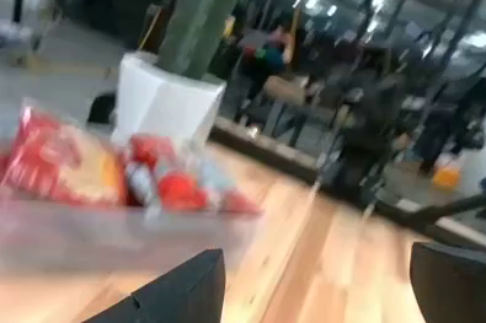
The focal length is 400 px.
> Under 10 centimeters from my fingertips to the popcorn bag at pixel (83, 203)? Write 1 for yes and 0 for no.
0
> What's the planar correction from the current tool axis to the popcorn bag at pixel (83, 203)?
17.1 centimeters left, then 6.2 centimeters down
